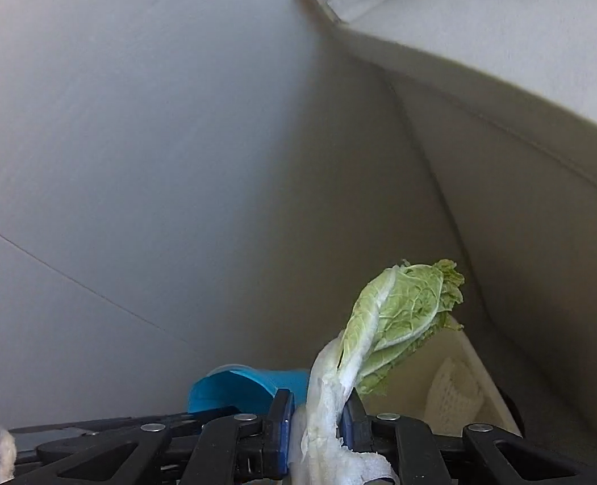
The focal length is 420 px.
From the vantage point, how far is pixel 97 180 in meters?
0.312

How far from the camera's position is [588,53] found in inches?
6.83

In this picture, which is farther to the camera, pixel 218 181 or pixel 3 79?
pixel 218 181

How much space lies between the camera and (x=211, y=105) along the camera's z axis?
321 millimetres

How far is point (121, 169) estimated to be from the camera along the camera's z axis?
12.48 inches

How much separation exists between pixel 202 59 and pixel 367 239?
259 millimetres

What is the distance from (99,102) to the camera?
0.922ft

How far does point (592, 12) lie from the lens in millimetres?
176

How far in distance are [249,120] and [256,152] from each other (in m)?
0.031

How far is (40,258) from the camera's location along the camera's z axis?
12.59 inches

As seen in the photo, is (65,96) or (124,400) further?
(124,400)

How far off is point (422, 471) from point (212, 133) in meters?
0.312

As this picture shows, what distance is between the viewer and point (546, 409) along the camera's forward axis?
585mm

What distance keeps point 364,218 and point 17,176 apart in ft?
1.087

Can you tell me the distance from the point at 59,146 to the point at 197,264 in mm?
172

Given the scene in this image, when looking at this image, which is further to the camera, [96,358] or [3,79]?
[96,358]

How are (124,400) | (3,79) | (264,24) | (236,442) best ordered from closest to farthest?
(236,442)
(3,79)
(264,24)
(124,400)

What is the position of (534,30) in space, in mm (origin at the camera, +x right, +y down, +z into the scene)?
(135, -131, 204)

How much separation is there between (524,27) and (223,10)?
0.669 ft

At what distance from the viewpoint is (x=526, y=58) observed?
205 mm

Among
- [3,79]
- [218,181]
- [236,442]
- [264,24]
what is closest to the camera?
[236,442]

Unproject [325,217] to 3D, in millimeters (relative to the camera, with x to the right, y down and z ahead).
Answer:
(26, -25, 427)

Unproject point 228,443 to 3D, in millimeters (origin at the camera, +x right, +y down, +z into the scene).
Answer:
(-15, 40, 79)
